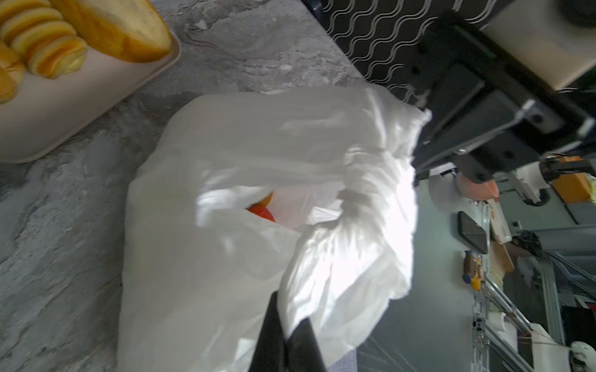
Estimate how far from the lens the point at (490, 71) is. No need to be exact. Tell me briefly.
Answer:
About 14 cm.
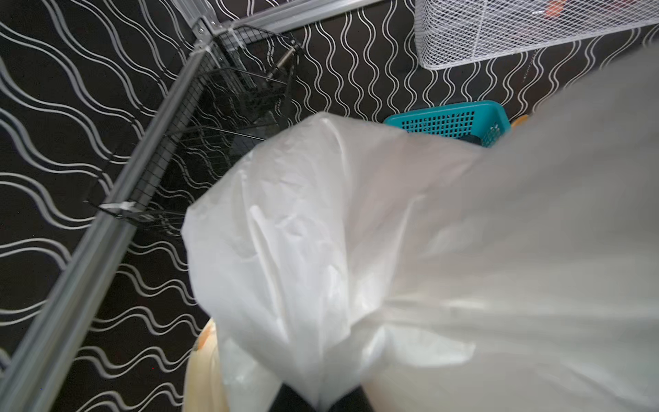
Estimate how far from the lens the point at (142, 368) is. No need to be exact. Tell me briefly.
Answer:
About 29 cm.
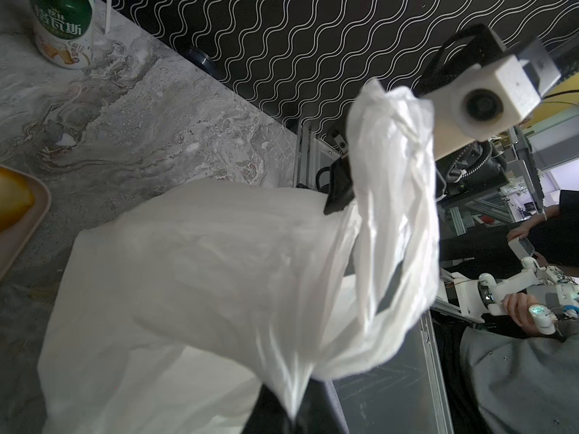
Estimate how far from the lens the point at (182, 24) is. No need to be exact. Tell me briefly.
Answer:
About 52 cm.
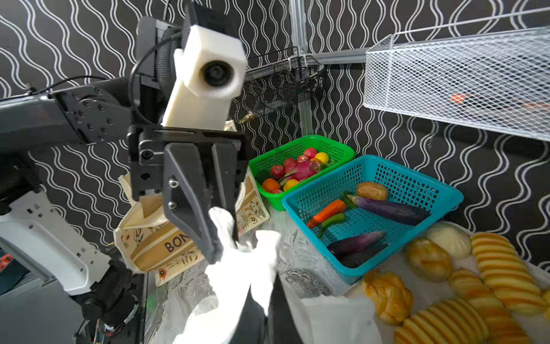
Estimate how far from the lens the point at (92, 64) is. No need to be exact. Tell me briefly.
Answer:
About 50 cm.
